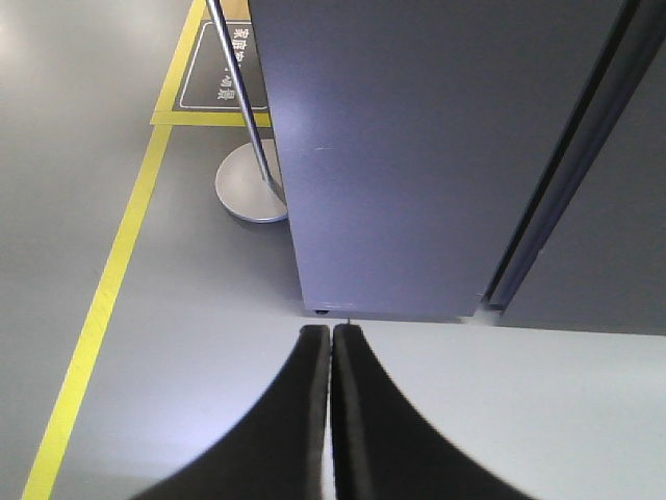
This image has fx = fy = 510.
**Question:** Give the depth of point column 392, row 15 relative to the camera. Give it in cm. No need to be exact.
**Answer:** 53 cm.

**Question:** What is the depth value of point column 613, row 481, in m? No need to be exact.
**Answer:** 0.97 m.

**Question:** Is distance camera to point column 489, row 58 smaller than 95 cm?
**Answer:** Yes.

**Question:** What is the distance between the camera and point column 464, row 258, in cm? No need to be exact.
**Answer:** 92 cm.

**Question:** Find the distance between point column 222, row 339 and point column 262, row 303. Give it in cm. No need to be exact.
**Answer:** 12 cm.

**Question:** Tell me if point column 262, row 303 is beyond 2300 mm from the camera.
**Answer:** No.

